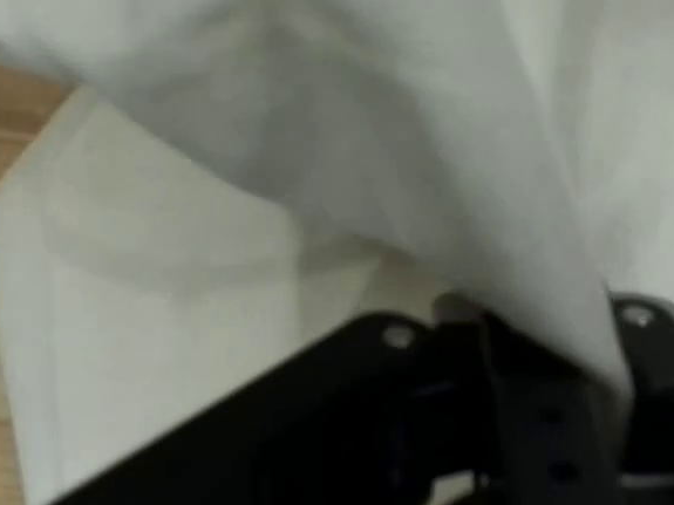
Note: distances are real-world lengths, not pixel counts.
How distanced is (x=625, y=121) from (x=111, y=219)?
0.124m

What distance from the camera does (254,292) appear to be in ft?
0.709

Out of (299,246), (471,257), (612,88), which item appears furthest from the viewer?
(299,246)

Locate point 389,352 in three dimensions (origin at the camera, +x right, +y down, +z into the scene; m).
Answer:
(0.007, 0.013, 0.115)

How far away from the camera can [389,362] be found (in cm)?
11.3

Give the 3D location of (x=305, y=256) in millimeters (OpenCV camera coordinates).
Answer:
(-8, 1, 212)

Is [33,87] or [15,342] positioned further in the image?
[15,342]

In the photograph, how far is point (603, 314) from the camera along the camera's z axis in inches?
4.96

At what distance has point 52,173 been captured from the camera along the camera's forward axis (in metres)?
0.205

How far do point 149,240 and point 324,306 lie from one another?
0.046 meters

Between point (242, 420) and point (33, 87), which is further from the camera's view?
point (33, 87)

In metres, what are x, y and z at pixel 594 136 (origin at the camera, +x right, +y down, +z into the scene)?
(0.058, -0.026, 0.190)

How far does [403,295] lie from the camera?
8.39 inches

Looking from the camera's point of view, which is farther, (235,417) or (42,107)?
(42,107)

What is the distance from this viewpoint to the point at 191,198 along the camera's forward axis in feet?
0.684

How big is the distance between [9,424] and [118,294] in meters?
0.046

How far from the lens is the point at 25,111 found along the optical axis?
0.634 ft

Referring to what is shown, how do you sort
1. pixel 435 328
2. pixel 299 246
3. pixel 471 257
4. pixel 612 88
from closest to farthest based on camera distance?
pixel 435 328, pixel 471 257, pixel 612 88, pixel 299 246

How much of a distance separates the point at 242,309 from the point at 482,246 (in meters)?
0.089

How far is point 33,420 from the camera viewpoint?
8.79 inches

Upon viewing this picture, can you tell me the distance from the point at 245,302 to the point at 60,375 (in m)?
0.050

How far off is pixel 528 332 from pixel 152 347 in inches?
4.91

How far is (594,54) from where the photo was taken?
0.602ft
